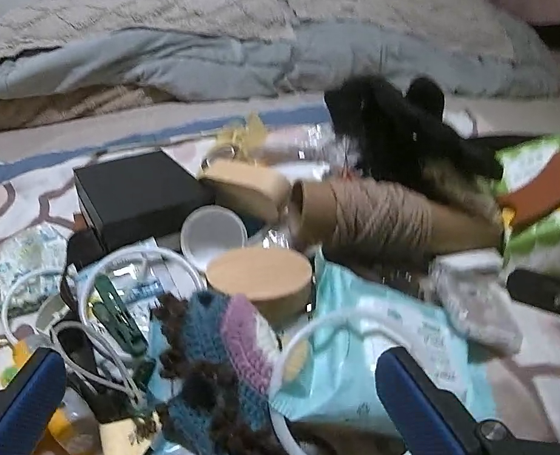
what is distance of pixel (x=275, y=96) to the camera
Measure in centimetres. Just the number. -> 71.3
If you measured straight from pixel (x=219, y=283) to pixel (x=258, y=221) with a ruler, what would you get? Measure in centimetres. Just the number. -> 9.2
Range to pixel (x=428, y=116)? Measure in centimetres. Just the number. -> 26.9
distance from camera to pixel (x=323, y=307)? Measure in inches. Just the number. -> 7.3
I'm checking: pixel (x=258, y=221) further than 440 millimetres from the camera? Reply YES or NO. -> NO.
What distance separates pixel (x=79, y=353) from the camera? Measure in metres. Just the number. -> 0.170
